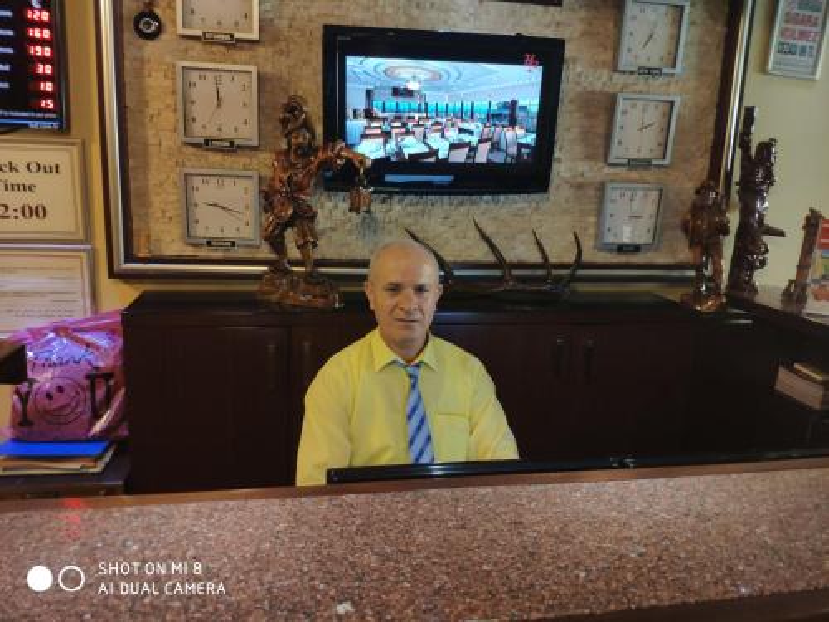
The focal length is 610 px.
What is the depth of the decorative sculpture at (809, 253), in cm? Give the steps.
Opposite edges: (805, 214), (805, 305)
Physical size ~ 36.2 cm
Size in the image = 305 - 214 = 91 px
Depth = focal length * physical size / size in the image = 610 * 36.2 / 91 = 242.7 cm
